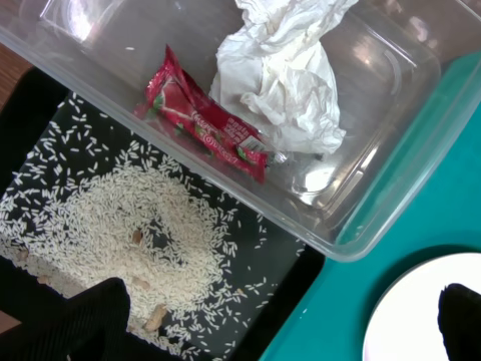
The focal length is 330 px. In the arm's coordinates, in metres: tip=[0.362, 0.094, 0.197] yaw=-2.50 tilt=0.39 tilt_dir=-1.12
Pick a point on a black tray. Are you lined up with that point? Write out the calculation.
Black tray: pixel (2, 285)
Going straight down, the gripper lands at: (271, 224)
Gap right in the picture ~ -0.235 m
Gap up in the picture ~ -0.074 m
Picture right, in the arm's axes = (cos(yaw), sin(yaw)) = (cos(-2.50), sin(-2.50)) = (-0.801, -0.598)
Picture up, in the arm's axes = (-sin(yaw), cos(yaw)) = (0.598, -0.801)
Move = gap right * picture right + gap up * picture up = -0.235 * (-0.801, -0.598) + (-0.074) * (0.598, -0.801) = (0.144, 0.200) m
Target = tip + move = (0.362, 0.094) + (0.144, 0.200) = (0.506, 0.294) m
Length of the move = sqrt(0.144**2 + 0.200**2) = 0.246 m
Lined up (within 0.02 m)? 0.246 >= 0.02, so no
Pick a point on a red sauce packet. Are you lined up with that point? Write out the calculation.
Red sauce packet: pixel (176, 96)
Going straight down, the gripper lands at: (271, 224)
Gap right in the picture ~ -0.072 m
Gap up in the picture ~ 0.087 m
Picture right, in the arm's axes = (cos(yaw), sin(yaw)) = (cos(-2.50), sin(-2.50)) = (-0.801, -0.598)
Picture up, in the arm's axes = (-sin(yaw), cos(yaw)) = (0.598, -0.801)
Move = gap right * picture right + gap up * picture up = -0.072 * (-0.801, -0.598) + 0.087 * (0.598, -0.801) = (0.110, -0.027) m
Target = tip + move = (0.362, 0.094) + (0.110, -0.027) = (0.472, 0.067) m
Length of the move = sqrt(0.110**2 + (-0.027)**2) = 0.113 m
Lined up (within 0.02 m)? 0.113 >= 0.02, so no
